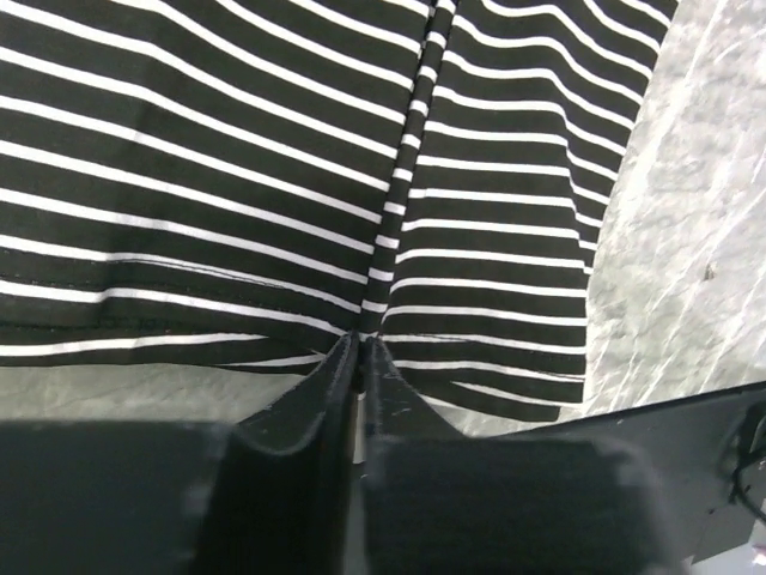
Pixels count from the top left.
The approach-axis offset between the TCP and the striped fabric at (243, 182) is one inch.
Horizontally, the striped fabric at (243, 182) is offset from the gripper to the left.
